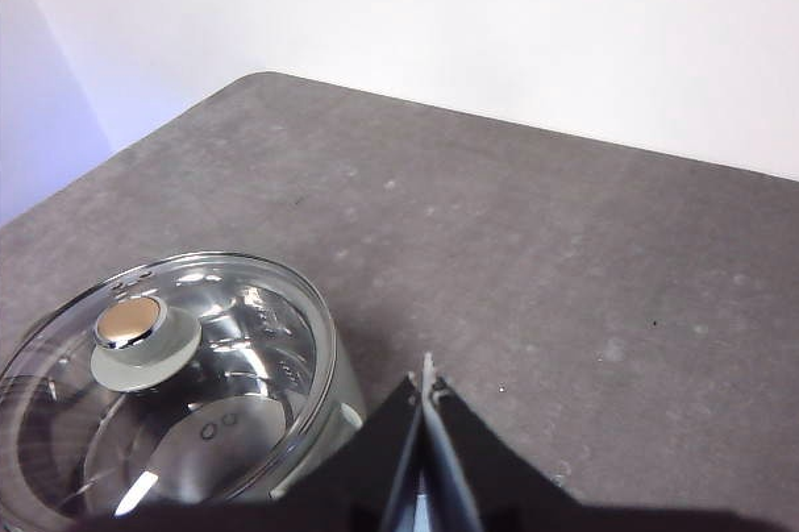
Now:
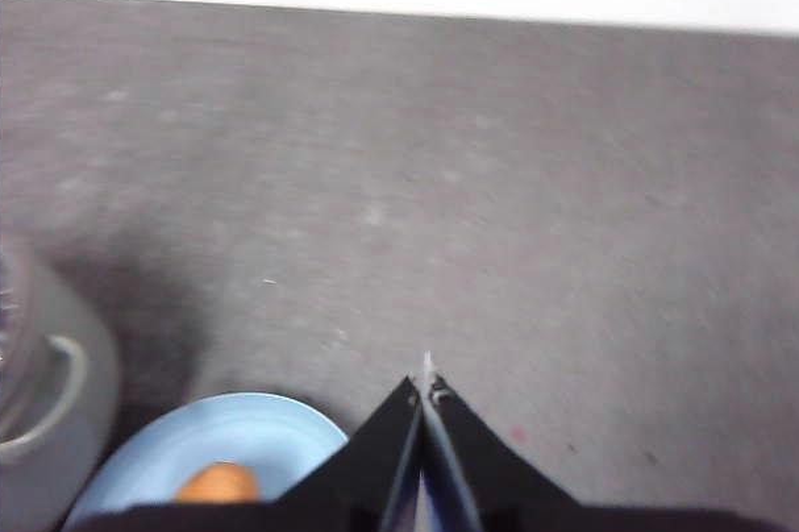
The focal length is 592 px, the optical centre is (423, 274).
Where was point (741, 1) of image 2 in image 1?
out of view
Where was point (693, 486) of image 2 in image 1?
out of view
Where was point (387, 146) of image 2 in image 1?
[634, 283]
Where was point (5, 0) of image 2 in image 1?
[311, 85]
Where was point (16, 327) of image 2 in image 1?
[319, 392]
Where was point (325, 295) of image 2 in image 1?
[554, 420]
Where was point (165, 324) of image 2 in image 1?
hidden
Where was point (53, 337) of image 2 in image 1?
[341, 407]
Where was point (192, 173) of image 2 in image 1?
[445, 268]
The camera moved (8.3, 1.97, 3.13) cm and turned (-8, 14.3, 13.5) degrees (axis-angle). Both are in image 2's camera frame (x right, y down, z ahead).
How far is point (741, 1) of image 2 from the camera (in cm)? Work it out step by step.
Match in image 1: out of view, so can't triangulate
Estimated depth ≈ 66.0 cm
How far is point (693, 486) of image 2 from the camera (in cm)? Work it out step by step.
Match in image 1: out of view, so can't triangulate
Estimated depth ≈ 39.2 cm
